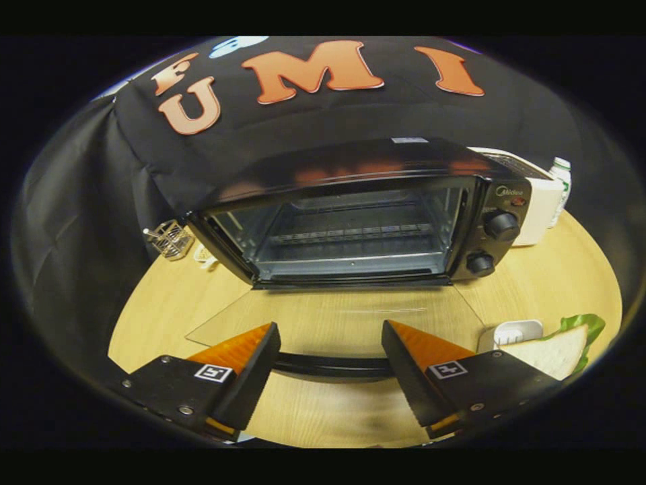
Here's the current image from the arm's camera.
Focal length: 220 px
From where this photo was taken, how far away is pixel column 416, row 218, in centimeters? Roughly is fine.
I'd say 34 cm.
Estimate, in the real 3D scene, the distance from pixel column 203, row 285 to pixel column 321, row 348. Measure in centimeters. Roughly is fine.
It's about 29 cm.
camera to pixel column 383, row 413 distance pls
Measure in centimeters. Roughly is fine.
I'd say 16 cm.
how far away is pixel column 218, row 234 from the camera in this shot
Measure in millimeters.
About 266 mm.
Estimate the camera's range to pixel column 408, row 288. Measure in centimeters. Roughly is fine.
The camera is 27 cm from pixel column 408, row 288.
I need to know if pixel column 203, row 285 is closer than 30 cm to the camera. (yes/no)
no
